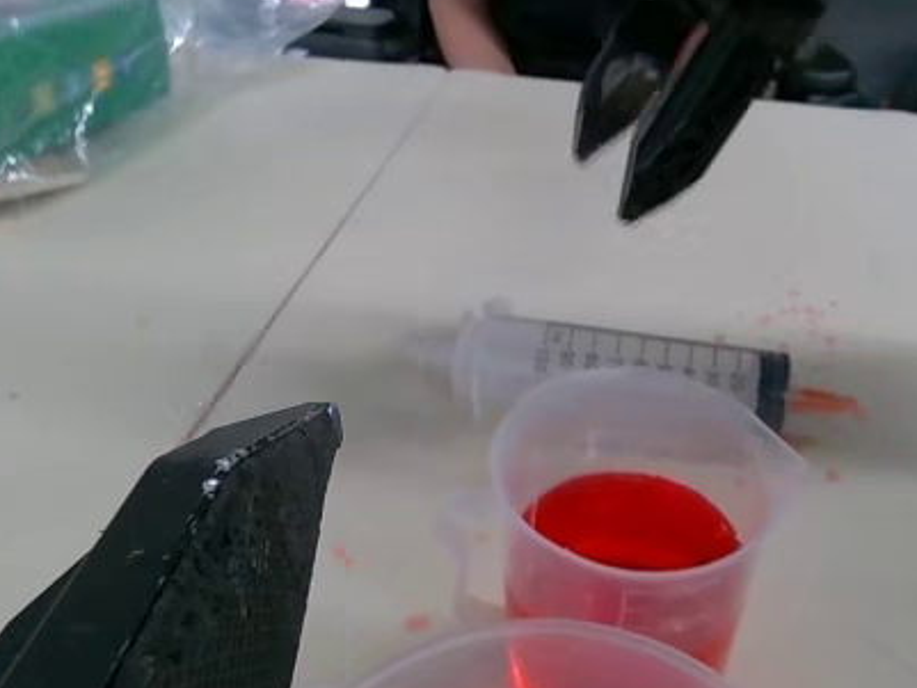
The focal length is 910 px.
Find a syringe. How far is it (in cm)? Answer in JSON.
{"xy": [497, 355], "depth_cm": 36.1}
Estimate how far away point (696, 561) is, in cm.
25.5
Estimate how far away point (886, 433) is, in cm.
37.7
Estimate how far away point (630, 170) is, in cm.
29.6
